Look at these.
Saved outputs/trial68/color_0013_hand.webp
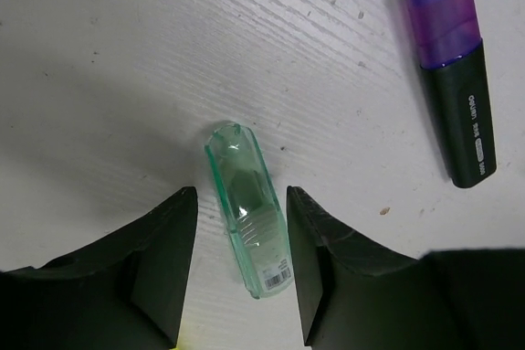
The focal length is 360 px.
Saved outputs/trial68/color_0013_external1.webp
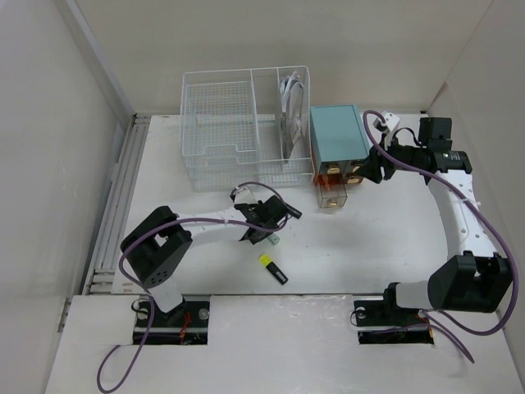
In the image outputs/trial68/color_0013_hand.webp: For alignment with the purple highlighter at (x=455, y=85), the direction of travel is right.
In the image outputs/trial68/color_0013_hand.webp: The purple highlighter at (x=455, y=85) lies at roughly 15.0 cm from the camera.
